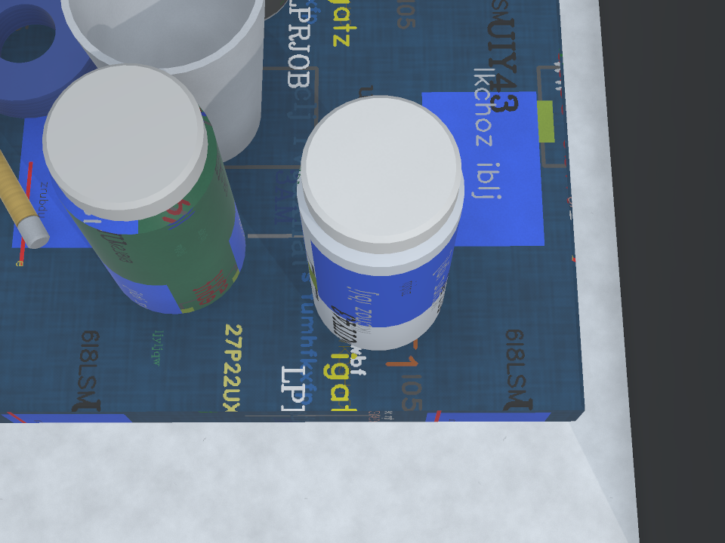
* **depth to the cup at 183,44 (cm):** 54.9
* **nearer the camera, the jar at 146,185 or point 519,70:** jar at 146,185
* **depth difference (point 578,156 farther than point 378,363) (cm):** 101.9
* **point 194,111 depth (cm):** 41.6
* **point 206,108 depth (from camera) (cm):** 48.1
* **point 313,115 range from camera (cm):** 56.0
* **point 633,230 z-depth (cm):** 140.8
* **range the jar at 146,185 to point 633,230 (cm):** 108.0
